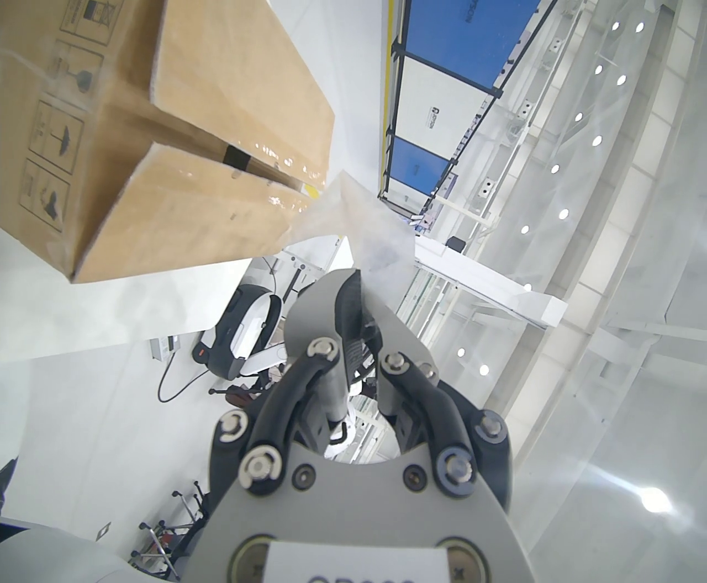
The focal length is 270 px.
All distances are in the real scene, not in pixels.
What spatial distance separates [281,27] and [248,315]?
1.869m

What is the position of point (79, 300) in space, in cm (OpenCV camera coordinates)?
(-37.7, 1.1, 33.1)

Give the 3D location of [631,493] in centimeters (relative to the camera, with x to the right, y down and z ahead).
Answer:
(404.8, 304.2, 342.1)

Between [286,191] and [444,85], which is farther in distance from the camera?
[444,85]

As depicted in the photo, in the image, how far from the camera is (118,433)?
5.047 feet

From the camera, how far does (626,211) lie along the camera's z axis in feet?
16.169

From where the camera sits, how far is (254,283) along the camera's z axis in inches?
90.50

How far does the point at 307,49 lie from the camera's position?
1.410 m

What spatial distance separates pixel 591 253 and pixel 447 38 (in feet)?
16.857

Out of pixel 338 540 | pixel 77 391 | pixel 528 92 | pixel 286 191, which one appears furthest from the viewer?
pixel 528 92

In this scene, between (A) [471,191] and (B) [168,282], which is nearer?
(B) [168,282]

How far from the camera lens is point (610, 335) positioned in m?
4.861

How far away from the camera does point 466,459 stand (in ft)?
0.200

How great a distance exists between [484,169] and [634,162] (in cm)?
292.1

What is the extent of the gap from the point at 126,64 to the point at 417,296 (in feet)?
26.713

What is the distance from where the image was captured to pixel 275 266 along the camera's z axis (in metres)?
2.576

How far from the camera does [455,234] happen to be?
7.072m
